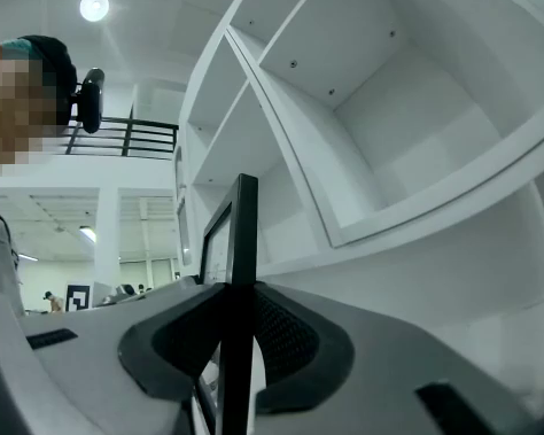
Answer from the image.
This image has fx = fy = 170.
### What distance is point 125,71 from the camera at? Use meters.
It's about 1.819 m away.

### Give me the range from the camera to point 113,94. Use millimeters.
Estimated at 1821 mm.

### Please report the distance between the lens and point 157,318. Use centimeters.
Roughly 5.9 cm from the viewpoint.

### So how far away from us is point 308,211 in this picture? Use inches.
It's 8.4 in away.

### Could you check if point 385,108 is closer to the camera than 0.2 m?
Nope

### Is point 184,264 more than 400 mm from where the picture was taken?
Yep

